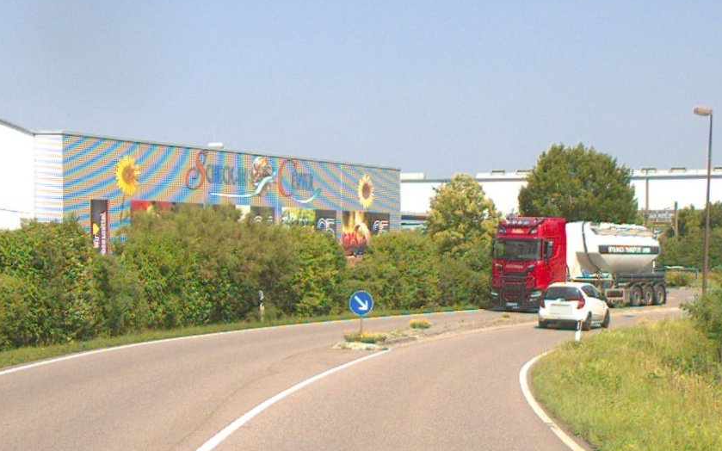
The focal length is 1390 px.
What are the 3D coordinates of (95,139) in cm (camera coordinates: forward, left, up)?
(5764, 1104, 340)

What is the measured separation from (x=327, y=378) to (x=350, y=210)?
170ft

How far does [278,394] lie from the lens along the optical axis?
2004 cm

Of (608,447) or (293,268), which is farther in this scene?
(293,268)

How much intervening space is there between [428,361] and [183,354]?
5229 millimetres

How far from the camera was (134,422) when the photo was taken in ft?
51.1

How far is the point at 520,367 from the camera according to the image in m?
28.9

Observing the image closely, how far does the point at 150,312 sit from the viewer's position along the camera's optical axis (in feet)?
122

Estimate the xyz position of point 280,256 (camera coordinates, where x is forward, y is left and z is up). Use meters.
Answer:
(45.67, 2.68, -0.97)

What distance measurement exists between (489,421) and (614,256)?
49337mm

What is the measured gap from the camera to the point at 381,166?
258 ft

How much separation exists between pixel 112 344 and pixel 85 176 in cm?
2737

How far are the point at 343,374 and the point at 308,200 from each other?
1869 inches

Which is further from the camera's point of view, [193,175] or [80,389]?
[193,175]

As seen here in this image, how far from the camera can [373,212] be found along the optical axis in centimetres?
7803

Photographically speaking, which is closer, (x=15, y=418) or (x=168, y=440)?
(x=168, y=440)

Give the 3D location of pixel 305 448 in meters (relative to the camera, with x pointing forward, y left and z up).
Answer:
(13.53, 0.54, -2.09)

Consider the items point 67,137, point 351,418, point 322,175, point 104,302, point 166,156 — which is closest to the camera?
point 351,418

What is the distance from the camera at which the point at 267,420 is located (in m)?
16.2

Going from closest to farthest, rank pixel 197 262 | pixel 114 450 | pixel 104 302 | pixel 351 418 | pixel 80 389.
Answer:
pixel 114 450 < pixel 351 418 < pixel 80 389 < pixel 104 302 < pixel 197 262

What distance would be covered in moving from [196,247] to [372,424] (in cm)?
2569

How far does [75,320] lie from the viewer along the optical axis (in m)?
30.9

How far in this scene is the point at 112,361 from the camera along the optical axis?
1021 inches
